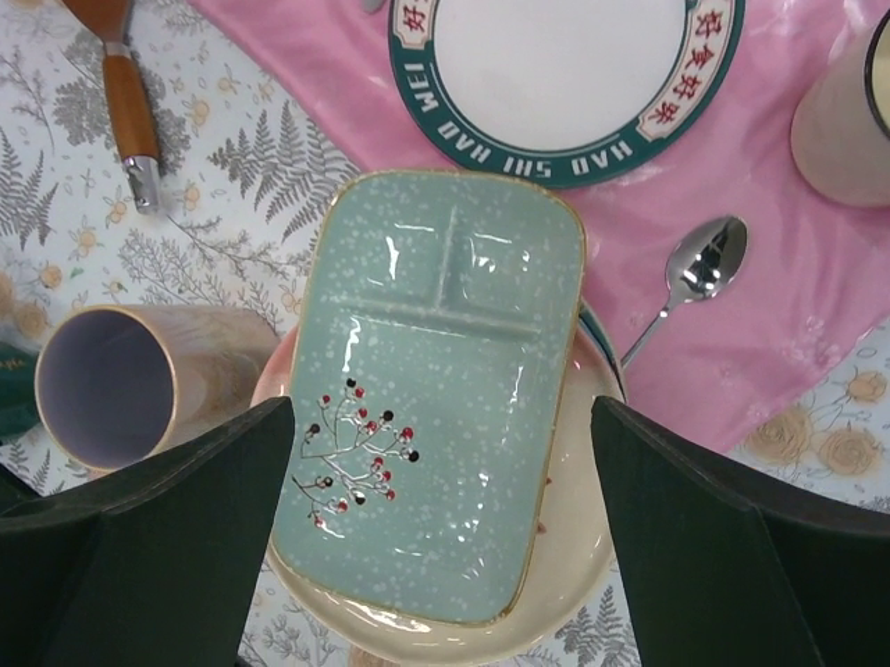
<question>Along its longest axis, how long is the mint-green tray-plate near x=437, y=327? Reply in plain English.</question>
<answer>It's 21.5cm long.</answer>
<question>i wonder if the mint-green tray-plate near x=437, y=327 is wider than 20cm
Answer yes or no.</question>
<answer>No.</answer>
<question>Given the mint-green tray-plate near x=437, y=327 and the plate near x=566, y=93, return the one closer to the camera. Reply in plain English.</question>
<answer>Closer: the mint-green tray-plate</answer>
